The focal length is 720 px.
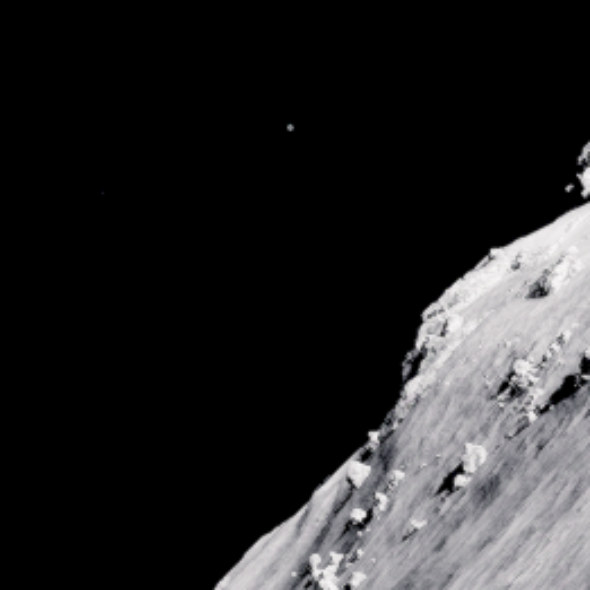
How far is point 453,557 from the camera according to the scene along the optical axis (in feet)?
88.7

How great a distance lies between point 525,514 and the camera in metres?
23.4

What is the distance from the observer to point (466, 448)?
44962mm

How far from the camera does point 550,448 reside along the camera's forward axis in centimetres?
3027

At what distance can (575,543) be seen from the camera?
16.9 m

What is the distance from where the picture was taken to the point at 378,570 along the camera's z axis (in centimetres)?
4087

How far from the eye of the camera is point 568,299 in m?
72.0

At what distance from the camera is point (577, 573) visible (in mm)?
14936

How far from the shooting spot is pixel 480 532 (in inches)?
1062
